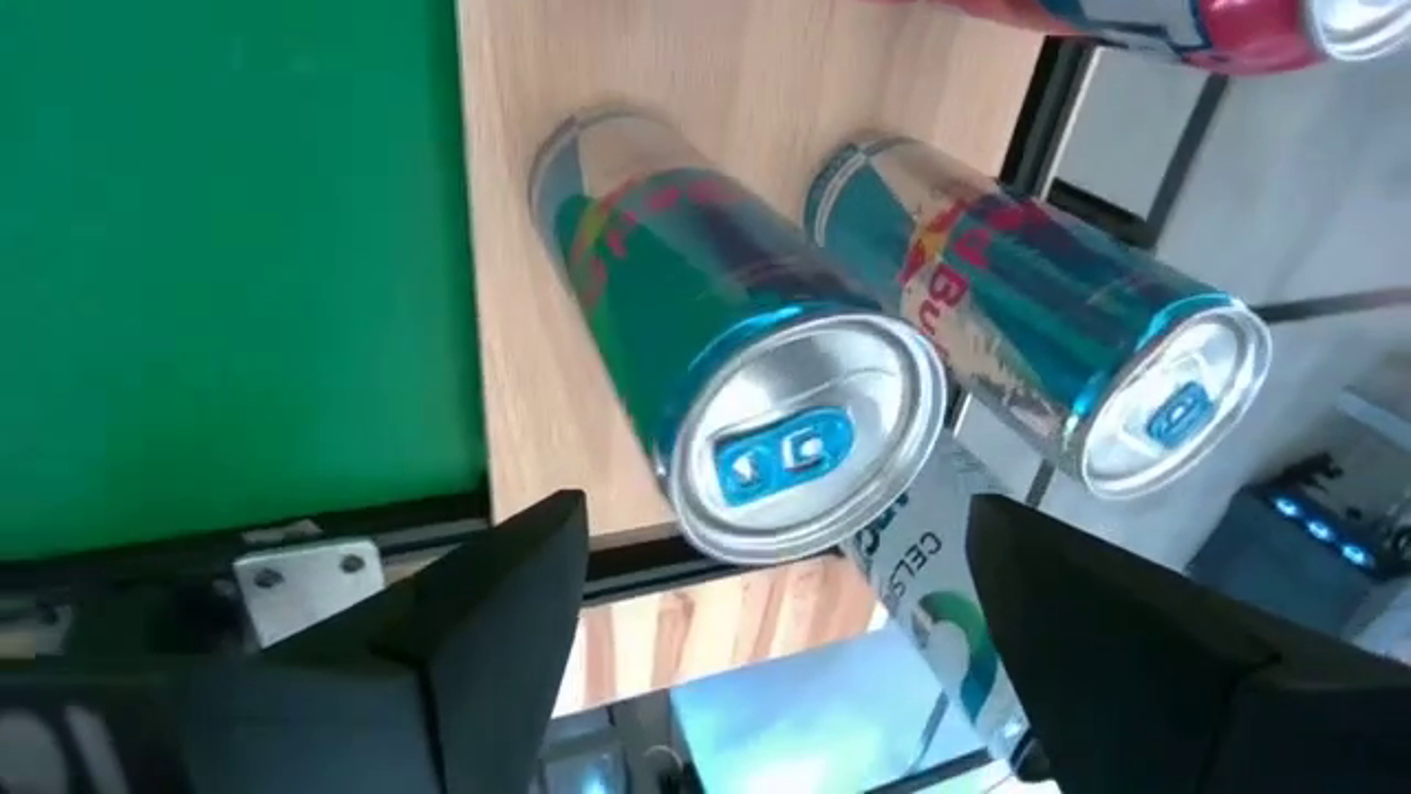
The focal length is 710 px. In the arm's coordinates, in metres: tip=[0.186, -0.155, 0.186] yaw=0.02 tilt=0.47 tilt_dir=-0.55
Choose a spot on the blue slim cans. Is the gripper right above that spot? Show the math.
Blue slim cans: pixel (759, 409)
Spot straight below the gripper: (750, 472)
Gap right in the image ≈ 0.001 m
Gap up in the image ≈ 0.011 m
Image right, in the arm's axes = (cos(yaw), sin(yaw)) = (cos(0.02), sin(0.02)) = (1.000, 0.020)
Image up, in the arm's axes = (-sin(yaw), cos(yaw)) = (-0.020, 1.000)
Move = gap right * image right + gap up * image up = 0.001 * (1.000, 0.020) + 0.011 * (-0.020, 1.000) = (0.001, 0.011) m
New position = tip + move = (0.186, -0.155) + (0.001, 0.011) = (0.187, -0.144) m
Distance to move = sqrt(0.001^2 + 0.011^2) = 0.011 m
Lined up (within 0.02 m)? 0.011 < 0.02, so yes
